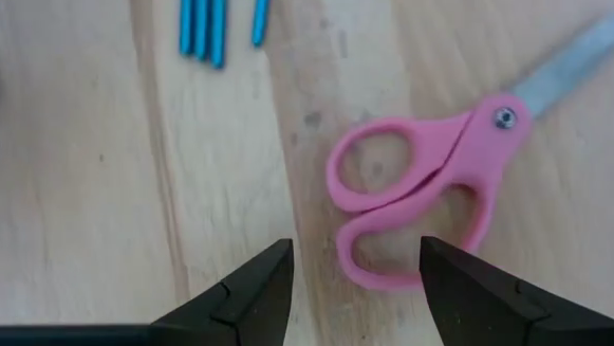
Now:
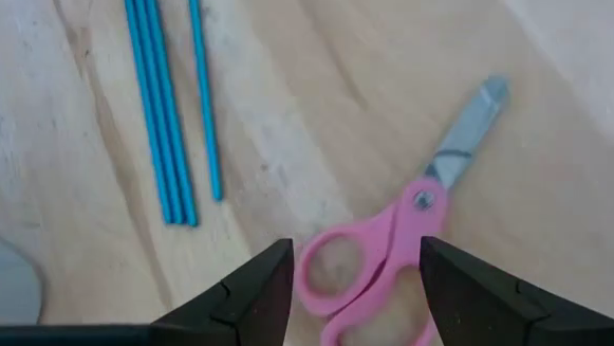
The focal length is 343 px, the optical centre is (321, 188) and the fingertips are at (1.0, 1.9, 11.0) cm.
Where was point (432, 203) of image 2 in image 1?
[513, 124]
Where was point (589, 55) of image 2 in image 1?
out of view
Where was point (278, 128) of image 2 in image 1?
out of view
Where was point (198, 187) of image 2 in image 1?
[232, 18]
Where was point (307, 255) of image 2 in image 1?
[344, 145]
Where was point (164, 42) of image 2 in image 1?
out of view
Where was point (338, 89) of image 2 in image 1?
out of view
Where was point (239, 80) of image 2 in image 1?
out of view
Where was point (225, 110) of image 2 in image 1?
out of view
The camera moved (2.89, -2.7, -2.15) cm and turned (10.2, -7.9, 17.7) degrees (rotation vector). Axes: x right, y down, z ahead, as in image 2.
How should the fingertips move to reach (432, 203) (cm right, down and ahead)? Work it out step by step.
Same point in image 1: (513, 124)
Lens distortion: small
With the camera's turn undone = (513, 124) rotated by (-10.2, 7.9, -17.7) degrees = (550, 117)
Shift in x = 550 - 432 = 118 px
Pixels from centre = 550 - 321 = 229 px
Depth = (focal length * move right - pixels from centre * move ahead) / shift = (343 * 2.89 - 229 * (-2.15)) / 118 = (991.27 - (-492.35)) / 118 = 1483.62 / 118 = 12.6 cm
Right of the camera = (x - centre x) * depth / focal length = (432 - 321) * 12.6 / 343 = 4.1 cm
Down from the camera = (y - centre y) * depth / focal length = (203 - 188) * 12.6 / 343 = 0.6 cm
Offset = (right, down, depth) - fingertips = (4.1, 0.6, 12.6) - (1.0, 1.9, 11.0) = (3.1, -1.3, 1.6) cm
Between the fingers? no
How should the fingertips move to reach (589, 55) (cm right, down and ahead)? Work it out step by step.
Same point in image 1: out of view, so can't triangulate
Depth by eye: about 12.7 cm
Right of the camera = (x - centre x) * depth / focal length = (589 - 321) * 12.7 / 343 = 9.9 cm
Down from the camera = (y - centre y) * depth / focal length = (55 - 188) * 12.7 / 343 = -4.9 cm
Offset = (right, down, depth) - fingertips = (9.9, -4.9, 12.7) - (1.0, 1.9, 11.0) = (8.9, -6.8, 1.7) cm
Between the fingers? no
